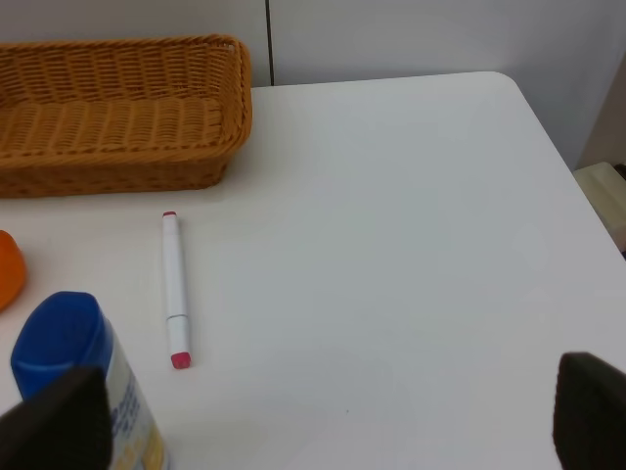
(1) Gripper fingertips to the bottle at (66, 335), straight line: more than 40 centimeters?
Solution: No.
(2) With the gripper held still, toward which side of the image should the orange at (12, 259) be moved to come in line with it?
Solution: Right.
(3) Which way, closer to the camera or farther from it, must the orange at (12, 259) be carried to arrive at the bottle at (66, 335)?
Solution: Closer.
